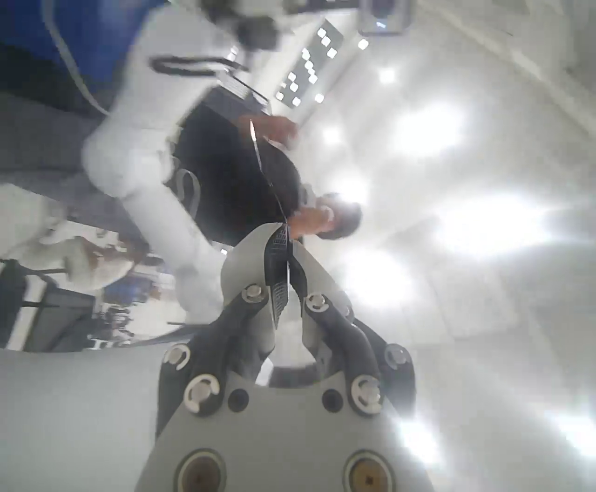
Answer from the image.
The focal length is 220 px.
the point at (64, 331) depth (from camera): 1.16 m
the point at (520, 254) depth (from camera): 3.13 m
the point at (454, 154) depth (from camera): 4.38 m
the point at (337, 135) depth (from camera): 6.49 m
the point at (438, 329) depth (from camera): 3.57 m
